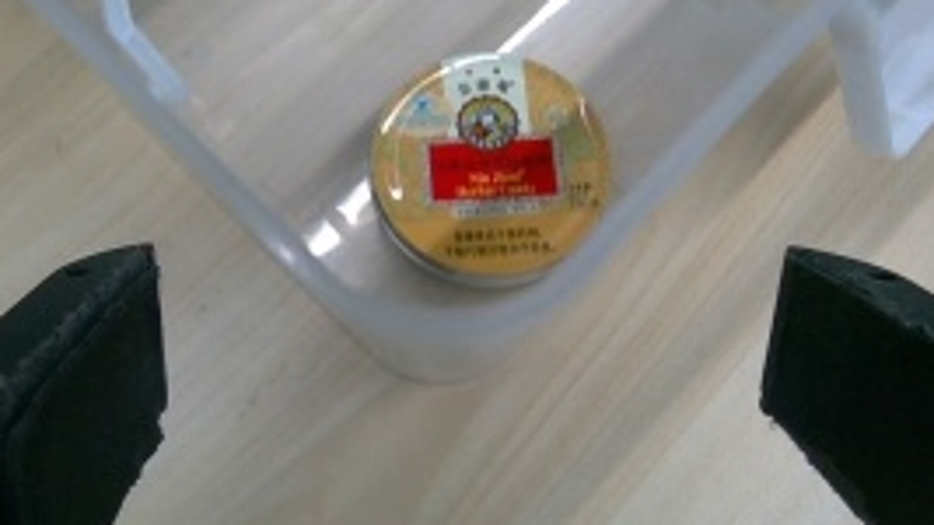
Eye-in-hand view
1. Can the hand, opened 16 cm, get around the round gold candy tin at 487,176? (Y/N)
Y
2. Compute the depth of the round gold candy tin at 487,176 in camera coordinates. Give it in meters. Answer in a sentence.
The round gold candy tin at 487,176 appears at a camera distance of 0.219 m.
